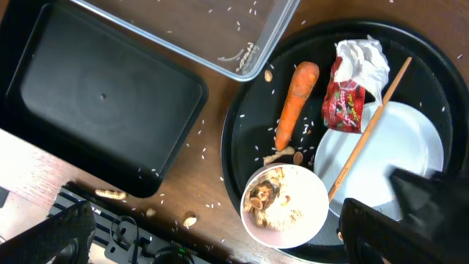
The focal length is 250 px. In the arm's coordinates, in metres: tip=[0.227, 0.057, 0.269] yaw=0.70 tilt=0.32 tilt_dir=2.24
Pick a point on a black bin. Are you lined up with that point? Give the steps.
Black bin: at (86, 106)
Where the gripper would land: (217, 121)
Error right in the image: about -0.191 m
Error up in the image: about 0.020 m
Image right, in the arm's axes = (cos(yaw), sin(yaw)) = (cos(0.70), sin(0.70)) = (0.765, 0.644)
Image up, in the arm's axes = (-sin(yaw), cos(yaw)) = (-0.644, 0.765)
Move = error right * image right + error up * image up = -0.191 * (0.765, 0.644) + 0.020 * (-0.644, 0.765) = (-0.159, -0.108) m
Goal = tip + move = (0.227, 0.057) + (-0.159, -0.108) = (0.068, -0.051) m
Length of the move = sqrt((-0.159)^2 + (-0.108)^2) = 0.192 m
Lined up (within 0.02 m)? 0.192 >= 0.02, so no
